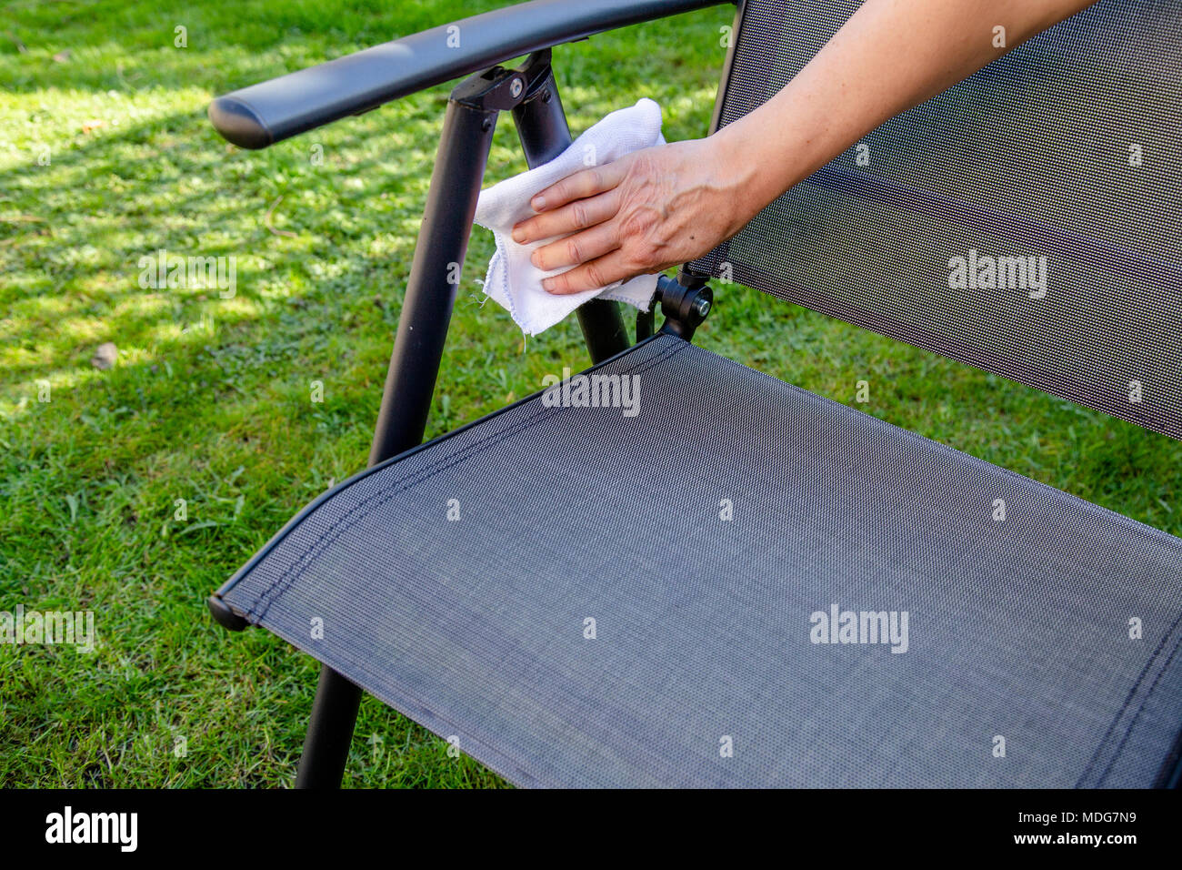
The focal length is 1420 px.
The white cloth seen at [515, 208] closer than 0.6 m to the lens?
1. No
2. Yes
1
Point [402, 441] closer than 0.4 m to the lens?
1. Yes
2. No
2
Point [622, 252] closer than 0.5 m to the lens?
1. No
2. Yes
1
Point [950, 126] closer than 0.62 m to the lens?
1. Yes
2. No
2
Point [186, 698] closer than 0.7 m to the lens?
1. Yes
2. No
2
